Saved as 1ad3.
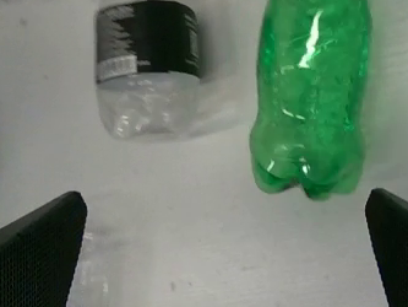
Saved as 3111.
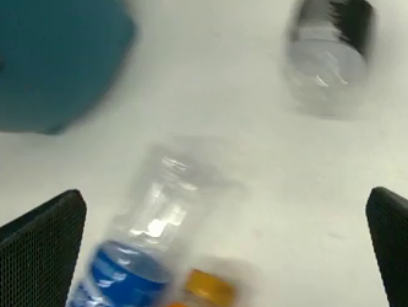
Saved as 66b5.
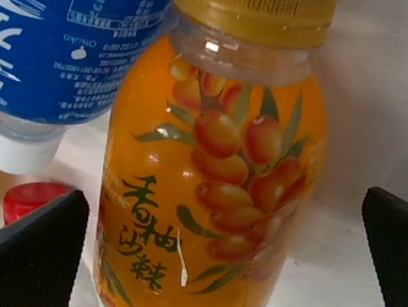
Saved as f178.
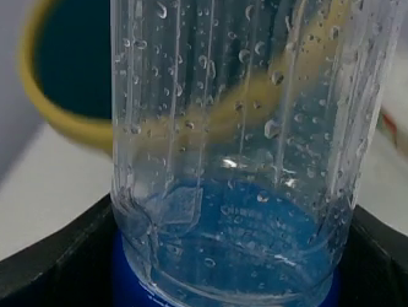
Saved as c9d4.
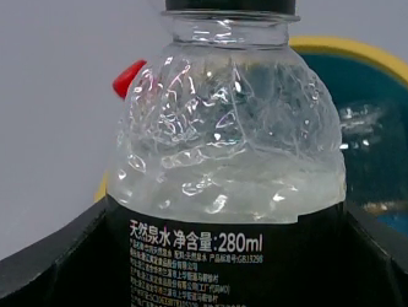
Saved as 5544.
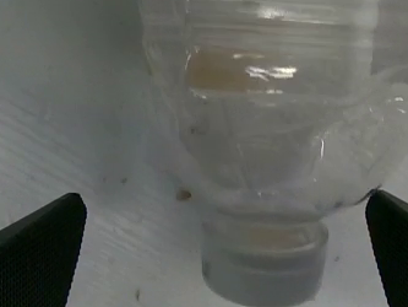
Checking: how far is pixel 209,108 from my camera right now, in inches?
6.9 inches
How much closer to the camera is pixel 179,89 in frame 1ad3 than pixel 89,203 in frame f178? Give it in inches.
13.6 inches
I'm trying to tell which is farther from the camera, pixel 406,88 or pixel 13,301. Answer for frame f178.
pixel 406,88
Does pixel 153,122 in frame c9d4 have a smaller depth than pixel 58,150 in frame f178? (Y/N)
Y
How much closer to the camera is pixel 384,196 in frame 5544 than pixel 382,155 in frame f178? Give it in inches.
15.4 inches
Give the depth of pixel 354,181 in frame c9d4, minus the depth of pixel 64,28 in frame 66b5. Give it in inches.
8.0 inches
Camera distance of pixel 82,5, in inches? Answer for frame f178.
16.2 inches
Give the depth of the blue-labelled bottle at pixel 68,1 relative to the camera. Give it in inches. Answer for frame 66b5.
4.9 inches
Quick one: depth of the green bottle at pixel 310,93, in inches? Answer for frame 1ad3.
9.1 inches
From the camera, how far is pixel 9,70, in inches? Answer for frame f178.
27.5 inches
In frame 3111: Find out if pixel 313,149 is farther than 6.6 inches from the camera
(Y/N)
Y
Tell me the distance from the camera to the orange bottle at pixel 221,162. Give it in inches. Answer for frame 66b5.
4.4 inches
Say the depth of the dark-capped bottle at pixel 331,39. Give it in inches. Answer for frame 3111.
13.2 inches
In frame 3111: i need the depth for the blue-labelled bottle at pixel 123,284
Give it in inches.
14.5 inches
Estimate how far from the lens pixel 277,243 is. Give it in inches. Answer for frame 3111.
15.2 inches
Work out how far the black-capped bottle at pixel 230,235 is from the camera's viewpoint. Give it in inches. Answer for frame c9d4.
3.7 inches
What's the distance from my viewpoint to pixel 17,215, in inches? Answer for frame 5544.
7.7 inches
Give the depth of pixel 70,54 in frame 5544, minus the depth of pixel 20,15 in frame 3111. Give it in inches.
-5.8 inches
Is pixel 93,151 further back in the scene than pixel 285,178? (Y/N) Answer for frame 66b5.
Y
